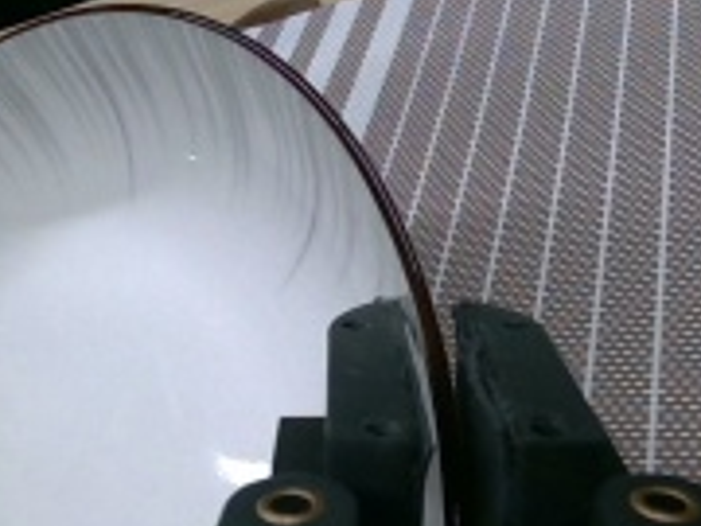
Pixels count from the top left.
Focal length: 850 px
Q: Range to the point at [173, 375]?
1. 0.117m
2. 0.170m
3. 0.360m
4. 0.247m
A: 2.
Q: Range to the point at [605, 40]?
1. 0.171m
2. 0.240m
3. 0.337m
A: 2.
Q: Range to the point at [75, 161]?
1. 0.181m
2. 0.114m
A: 1.
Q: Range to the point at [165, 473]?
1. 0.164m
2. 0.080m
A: 1.
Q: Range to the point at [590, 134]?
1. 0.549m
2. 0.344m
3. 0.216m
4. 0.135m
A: 3.
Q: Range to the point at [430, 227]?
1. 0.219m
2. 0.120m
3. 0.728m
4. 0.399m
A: 1.
